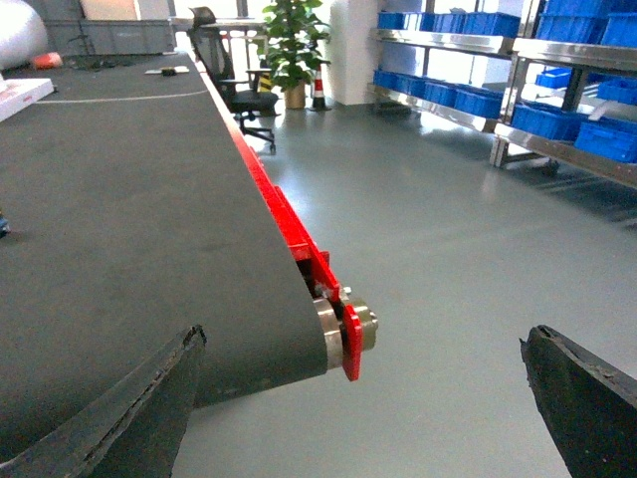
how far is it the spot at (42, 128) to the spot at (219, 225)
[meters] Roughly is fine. 0.82 m.
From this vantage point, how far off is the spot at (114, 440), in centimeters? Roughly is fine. 6 cm.
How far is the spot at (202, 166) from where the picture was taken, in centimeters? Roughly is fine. 85 cm.
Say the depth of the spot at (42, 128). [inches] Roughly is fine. 43 in.
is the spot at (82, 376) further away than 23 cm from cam Yes.
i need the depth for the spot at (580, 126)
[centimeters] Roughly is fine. 238 cm.
